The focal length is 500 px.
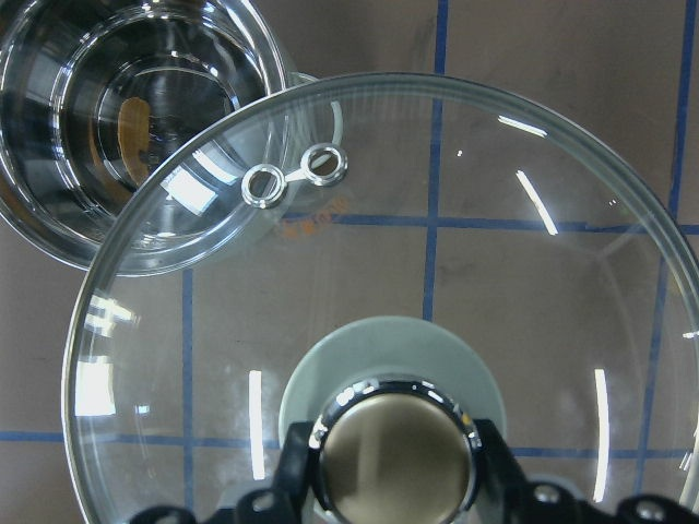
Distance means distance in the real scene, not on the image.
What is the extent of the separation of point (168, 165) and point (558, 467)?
47.0cm

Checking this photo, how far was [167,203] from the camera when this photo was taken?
0.660ft

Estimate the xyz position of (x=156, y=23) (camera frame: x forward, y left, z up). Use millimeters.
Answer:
(424, 168, 198)

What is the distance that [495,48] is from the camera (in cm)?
47.5

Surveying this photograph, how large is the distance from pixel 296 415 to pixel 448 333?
2.08 inches

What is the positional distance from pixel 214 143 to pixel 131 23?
30.4 centimetres

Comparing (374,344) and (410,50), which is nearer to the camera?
(374,344)

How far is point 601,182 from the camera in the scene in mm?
192

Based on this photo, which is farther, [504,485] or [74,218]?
[74,218]

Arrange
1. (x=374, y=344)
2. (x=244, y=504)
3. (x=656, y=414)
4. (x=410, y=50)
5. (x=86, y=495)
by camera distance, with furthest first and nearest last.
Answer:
(x=410, y=50) → (x=656, y=414) → (x=86, y=495) → (x=374, y=344) → (x=244, y=504)

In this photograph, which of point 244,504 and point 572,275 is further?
point 572,275

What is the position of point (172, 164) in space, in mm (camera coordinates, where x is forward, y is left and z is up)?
(193, 70, 36)

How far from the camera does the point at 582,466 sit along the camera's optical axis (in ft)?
1.575

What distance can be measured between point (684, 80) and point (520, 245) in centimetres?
22.7

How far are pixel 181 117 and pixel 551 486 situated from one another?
0.434m

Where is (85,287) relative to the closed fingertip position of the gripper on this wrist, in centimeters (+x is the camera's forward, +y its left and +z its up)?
(3.2, 11.4, 4.9)

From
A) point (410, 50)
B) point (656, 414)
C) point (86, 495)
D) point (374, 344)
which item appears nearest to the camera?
point (374, 344)

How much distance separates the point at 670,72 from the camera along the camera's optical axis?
477 millimetres

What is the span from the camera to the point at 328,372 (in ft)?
0.505

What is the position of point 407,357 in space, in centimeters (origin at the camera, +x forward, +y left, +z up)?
(15.3, -1.6, -3.0)

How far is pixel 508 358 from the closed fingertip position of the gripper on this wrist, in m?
0.368

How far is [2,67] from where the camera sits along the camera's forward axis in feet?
1.205

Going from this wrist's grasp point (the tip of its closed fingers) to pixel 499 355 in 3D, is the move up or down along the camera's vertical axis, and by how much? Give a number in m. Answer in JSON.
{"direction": "down", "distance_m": 0.035}

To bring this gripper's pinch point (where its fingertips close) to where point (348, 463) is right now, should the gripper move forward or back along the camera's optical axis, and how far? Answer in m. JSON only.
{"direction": "back", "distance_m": 0.029}

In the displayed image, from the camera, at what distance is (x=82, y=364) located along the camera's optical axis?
0.639 ft

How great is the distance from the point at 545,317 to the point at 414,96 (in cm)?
35.0

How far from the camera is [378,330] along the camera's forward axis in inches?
6.10
